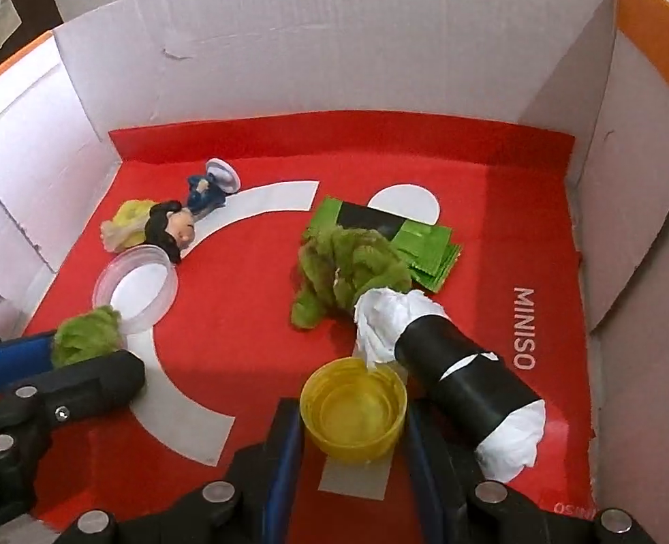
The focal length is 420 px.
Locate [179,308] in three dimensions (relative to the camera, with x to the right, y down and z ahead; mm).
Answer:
(-65, 15, 168)

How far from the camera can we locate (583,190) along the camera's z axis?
0.162 metres

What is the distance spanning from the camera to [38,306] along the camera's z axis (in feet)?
0.609

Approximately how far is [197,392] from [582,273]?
0.156m

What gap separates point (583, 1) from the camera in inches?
4.48

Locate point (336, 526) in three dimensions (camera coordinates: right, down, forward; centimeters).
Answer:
(0.0, 7.3, 10.6)

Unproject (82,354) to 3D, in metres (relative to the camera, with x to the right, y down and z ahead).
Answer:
(-0.092, 0.028, 0.132)

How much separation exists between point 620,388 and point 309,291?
112 mm

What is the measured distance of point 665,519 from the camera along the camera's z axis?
62 millimetres

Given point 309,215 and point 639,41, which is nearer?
point 639,41

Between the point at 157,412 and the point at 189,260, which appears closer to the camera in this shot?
the point at 157,412

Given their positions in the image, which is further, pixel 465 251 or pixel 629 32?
pixel 465 251

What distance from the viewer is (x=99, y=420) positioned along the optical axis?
0.138m

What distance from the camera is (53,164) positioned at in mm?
195

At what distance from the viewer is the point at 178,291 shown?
0.175 metres

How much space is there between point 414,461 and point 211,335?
0.097 meters

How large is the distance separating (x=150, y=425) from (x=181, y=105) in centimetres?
16.1

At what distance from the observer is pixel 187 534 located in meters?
0.061

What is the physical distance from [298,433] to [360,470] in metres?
0.030

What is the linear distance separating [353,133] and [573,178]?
10.7 cm

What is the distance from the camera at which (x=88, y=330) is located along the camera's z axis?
13.6cm

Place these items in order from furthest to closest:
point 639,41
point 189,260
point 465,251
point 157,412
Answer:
point 189,260 > point 465,251 > point 157,412 > point 639,41

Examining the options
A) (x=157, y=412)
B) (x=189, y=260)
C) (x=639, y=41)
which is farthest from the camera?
(x=189, y=260)
